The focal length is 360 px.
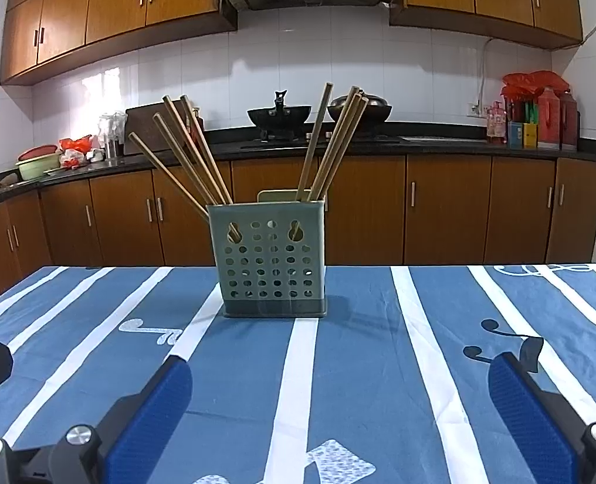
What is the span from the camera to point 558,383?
0.850 ft

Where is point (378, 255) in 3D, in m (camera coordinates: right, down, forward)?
(0.366, 0.062, 1.627)

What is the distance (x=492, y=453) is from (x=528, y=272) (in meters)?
0.409

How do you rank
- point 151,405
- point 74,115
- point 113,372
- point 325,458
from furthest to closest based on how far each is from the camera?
point 74,115 → point 113,372 → point 325,458 → point 151,405

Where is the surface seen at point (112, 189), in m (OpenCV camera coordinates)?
(-0.907, -0.259, 1.578)

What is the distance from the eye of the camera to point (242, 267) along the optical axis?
420 millimetres

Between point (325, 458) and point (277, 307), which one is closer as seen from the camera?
point (325, 458)

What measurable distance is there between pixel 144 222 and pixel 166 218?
12.8cm

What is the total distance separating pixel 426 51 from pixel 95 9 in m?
1.946

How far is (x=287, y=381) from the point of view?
0.319 m

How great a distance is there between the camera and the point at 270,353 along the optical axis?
0.365 meters

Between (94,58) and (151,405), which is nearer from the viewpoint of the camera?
(151,405)

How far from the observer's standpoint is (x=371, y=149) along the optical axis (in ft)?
4.851

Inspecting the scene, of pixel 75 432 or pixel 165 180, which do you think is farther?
pixel 165 180

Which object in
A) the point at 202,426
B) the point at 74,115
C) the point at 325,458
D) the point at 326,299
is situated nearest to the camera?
the point at 325,458

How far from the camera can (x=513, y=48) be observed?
1.750 meters

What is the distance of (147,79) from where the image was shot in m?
1.954

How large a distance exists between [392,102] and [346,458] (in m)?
2.028

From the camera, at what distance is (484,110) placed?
74.65 inches

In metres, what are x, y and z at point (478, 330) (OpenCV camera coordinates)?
(0.208, 0.102, 0.371)

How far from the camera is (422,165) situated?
148.7 cm

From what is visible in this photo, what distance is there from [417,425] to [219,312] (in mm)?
289

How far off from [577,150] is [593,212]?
397 millimetres
